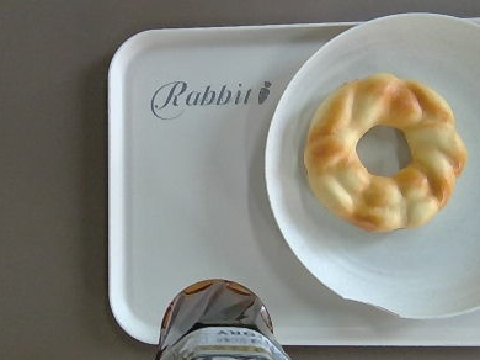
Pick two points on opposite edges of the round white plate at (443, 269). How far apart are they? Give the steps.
True span ≈ 19.9 cm
Edges: (375, 305), (467, 21)
Span in pixels = sqrt((467 - 375)^2 + (305 - 21)^2) = 299 px
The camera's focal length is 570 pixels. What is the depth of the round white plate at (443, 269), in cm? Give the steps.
Depth = focal length * true span / span in pixels = 570 * 19.9 / 299 = 37.9 cm
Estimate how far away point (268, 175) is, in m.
0.387
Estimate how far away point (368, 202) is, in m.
0.373
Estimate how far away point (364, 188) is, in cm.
37.4
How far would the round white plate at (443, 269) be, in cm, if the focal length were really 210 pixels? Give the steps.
Depth = focal length * true span / span in pixels = 210 * 19.9 / 299 = 14.0 cm
